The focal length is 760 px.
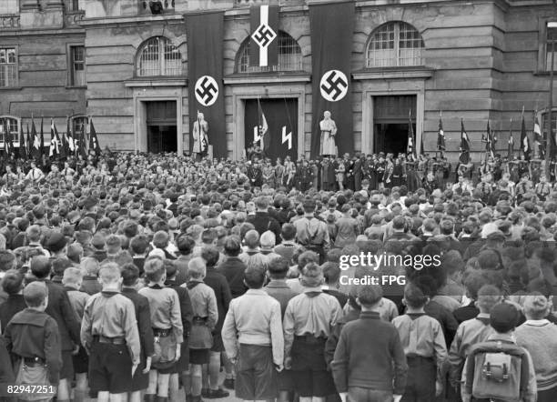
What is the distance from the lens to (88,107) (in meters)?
36.3

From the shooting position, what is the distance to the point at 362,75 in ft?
99.9

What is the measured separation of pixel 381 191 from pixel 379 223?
651 centimetres

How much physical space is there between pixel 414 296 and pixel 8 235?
748 cm

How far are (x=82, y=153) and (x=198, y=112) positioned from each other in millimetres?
5301

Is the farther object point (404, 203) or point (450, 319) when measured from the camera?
point (404, 203)

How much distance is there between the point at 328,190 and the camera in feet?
95.5

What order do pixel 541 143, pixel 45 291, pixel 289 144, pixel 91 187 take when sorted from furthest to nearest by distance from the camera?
pixel 289 144 → pixel 541 143 → pixel 91 187 → pixel 45 291

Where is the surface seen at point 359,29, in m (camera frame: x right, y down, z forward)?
(3.25, -6.91, 30.67)

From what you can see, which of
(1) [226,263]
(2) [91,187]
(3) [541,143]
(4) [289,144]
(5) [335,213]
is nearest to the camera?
(1) [226,263]

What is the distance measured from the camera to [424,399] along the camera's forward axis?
7445mm

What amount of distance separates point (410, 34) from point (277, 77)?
18.9 feet

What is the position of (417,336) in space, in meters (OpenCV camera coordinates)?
(1.34, 1.31, 7.35)

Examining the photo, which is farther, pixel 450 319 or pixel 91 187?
pixel 91 187

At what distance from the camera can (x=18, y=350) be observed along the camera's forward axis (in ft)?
24.9

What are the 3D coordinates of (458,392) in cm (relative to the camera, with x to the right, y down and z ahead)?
(172, 184, 730)

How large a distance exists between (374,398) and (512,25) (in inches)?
1049

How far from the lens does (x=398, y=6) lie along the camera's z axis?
2977 centimetres

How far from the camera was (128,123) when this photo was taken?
116 feet

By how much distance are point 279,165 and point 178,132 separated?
6465mm

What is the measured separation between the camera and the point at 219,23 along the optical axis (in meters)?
32.8

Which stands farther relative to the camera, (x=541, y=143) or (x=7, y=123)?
(x=7, y=123)

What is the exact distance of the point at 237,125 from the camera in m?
33.2
